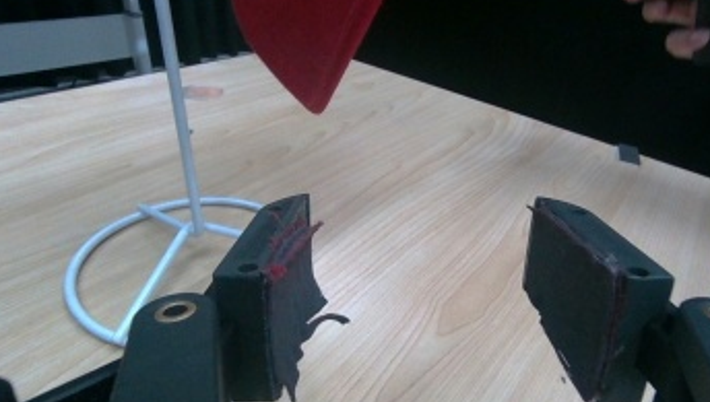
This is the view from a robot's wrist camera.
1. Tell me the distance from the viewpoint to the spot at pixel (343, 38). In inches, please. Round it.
~7 in
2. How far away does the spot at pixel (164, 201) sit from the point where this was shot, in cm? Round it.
~33 cm
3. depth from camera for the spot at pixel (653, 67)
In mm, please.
~1067 mm
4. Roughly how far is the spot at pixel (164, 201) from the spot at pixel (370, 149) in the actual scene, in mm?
~189 mm
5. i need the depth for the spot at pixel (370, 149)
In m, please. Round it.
~0.43 m
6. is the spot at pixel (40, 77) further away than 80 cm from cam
yes
